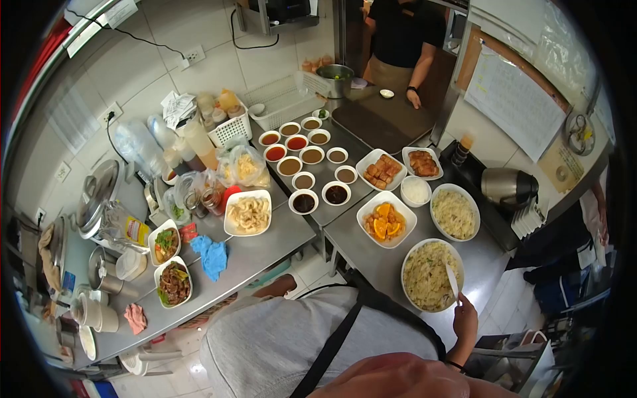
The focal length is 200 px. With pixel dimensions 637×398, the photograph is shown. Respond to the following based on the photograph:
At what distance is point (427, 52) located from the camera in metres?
0.684

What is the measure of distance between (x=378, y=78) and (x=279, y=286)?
3.643ft

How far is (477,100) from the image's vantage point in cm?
42.5

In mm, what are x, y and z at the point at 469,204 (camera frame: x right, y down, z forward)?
(521, 25, 522)

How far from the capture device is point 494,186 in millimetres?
462

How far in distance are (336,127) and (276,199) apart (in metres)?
0.399

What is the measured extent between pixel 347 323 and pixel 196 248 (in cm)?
53.7

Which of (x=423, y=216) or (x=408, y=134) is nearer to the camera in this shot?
(x=423, y=216)

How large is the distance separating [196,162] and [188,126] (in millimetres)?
154

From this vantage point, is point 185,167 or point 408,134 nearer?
point 185,167

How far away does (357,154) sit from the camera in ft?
2.274

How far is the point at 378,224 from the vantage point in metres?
0.530

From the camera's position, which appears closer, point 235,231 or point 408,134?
point 235,231

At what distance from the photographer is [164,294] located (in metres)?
0.440

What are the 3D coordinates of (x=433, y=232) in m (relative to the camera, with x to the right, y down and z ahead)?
(0.428, 0.122, 0.613)

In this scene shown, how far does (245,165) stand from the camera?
0.656 metres

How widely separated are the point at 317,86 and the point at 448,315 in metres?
1.035

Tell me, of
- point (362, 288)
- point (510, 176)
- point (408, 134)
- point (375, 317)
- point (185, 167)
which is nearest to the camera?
point (375, 317)

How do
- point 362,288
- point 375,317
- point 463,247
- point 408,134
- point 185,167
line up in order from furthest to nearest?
point 408,134, point 185,167, point 463,247, point 362,288, point 375,317

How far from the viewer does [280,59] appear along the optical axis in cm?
82.0

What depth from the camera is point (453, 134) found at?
637mm

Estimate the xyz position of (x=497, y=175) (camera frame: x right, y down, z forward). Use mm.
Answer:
(599, -69, 447)

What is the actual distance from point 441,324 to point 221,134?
0.955 metres
